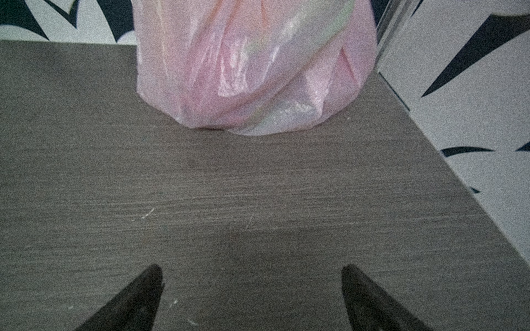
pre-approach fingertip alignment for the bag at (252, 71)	0 cm right / 9 cm up
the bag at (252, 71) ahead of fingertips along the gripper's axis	10 cm
